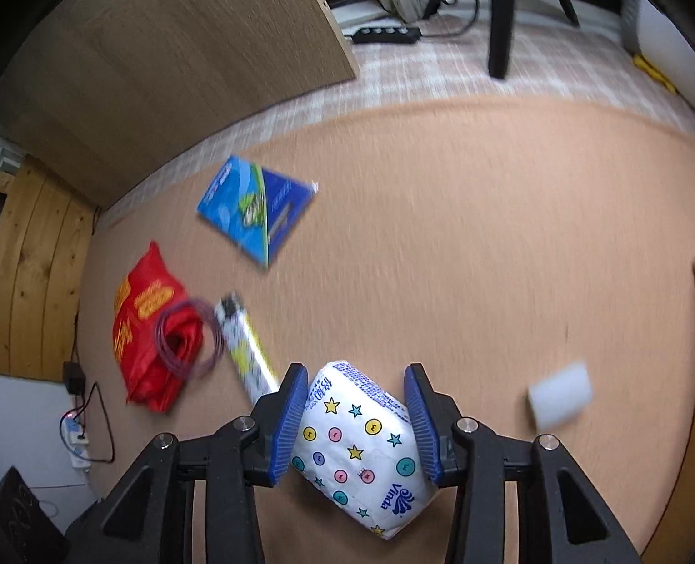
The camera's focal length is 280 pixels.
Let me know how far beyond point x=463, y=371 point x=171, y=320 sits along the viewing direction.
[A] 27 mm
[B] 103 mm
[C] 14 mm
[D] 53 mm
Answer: D
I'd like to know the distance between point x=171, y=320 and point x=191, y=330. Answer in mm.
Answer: 17 mm
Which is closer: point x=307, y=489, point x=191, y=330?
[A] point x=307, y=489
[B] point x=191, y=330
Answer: A
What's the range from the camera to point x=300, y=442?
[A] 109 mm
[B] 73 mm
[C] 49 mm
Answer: A
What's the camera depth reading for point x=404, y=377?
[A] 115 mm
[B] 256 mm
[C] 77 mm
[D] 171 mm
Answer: A
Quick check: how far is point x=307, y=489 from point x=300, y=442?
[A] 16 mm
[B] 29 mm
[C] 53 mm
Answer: C
